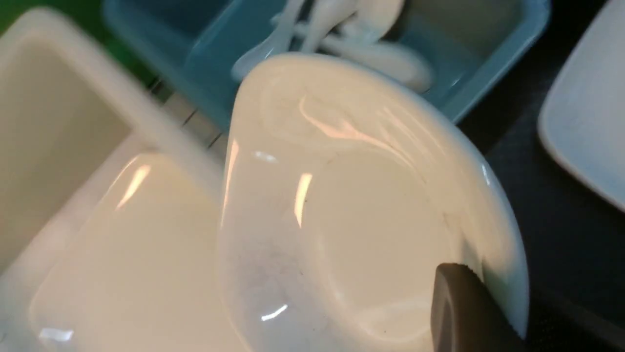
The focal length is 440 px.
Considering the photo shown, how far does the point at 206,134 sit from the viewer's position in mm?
435

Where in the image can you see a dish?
(342, 210)

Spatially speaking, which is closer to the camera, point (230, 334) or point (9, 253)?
point (230, 334)

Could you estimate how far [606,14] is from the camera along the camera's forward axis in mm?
328

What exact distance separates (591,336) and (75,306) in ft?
1.439

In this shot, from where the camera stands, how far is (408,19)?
39.1 centimetres

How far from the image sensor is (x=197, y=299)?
391mm

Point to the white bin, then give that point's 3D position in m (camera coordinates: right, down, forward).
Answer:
(73, 122), at (-0.219, -0.053, 0.405)

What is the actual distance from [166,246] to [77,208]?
0.430 feet

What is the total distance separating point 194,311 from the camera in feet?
1.284

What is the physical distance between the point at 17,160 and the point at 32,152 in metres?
0.014

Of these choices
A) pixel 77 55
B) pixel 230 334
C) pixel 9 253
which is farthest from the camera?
pixel 9 253

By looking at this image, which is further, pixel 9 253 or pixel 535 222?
pixel 9 253

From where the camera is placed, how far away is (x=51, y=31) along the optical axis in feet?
1.042

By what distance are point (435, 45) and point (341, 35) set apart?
0.082 m

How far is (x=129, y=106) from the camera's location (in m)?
0.288

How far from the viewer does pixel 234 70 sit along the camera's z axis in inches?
16.26

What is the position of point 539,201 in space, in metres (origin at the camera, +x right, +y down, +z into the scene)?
(0.171, 0.015, 0.336)

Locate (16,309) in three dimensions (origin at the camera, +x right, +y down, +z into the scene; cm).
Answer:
(-31.7, 13.6, 47.0)
